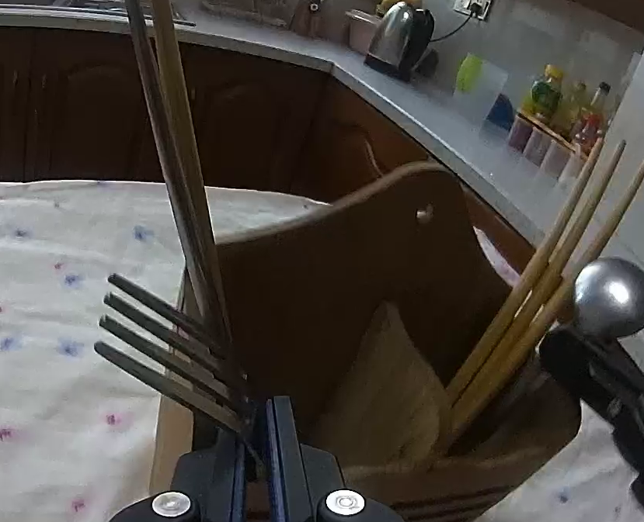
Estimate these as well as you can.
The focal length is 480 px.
camera to the wooden utensil holder at (325,302) distance pls
Measure in centimetres. Just the number. 16.1
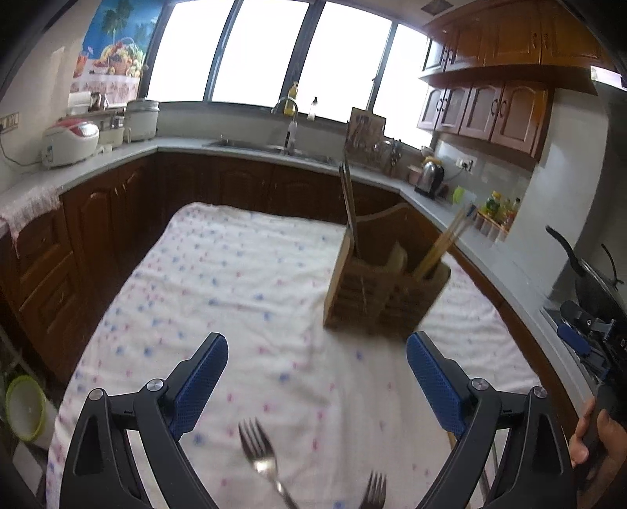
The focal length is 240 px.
camera to the wooden utensil holder at (376,297) distance pls
Measure in centimetres. Just the number. 30.4
